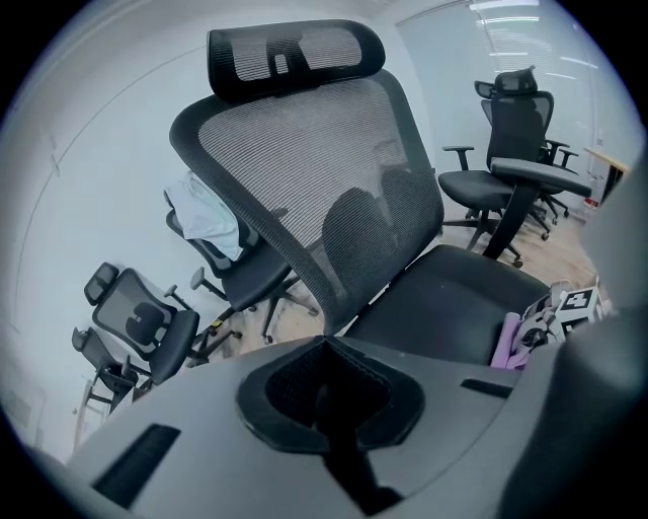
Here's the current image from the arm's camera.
[INFO] range the surface at (x=429, y=312) to the surface at (x=299, y=287) (millimeters): 1001
[INFO] deeper of the surface at (x=299, y=287) and the surface at (x=429, y=312): surface at (x=299, y=287)
[INFO] the surface at (x=456, y=221) distance from viewpoint (millimeters): 932
[INFO] the surface at (x=431, y=336) vs the surface at (x=457, y=263) farther: surface at (x=457, y=263)
[INFO] the surface at (x=390, y=204) or the surface at (x=272, y=296) farther away: surface at (x=272, y=296)
[INFO] straight-line distance the surface at (x=431, y=336) to the surface at (x=390, y=204) (millimeters): 305
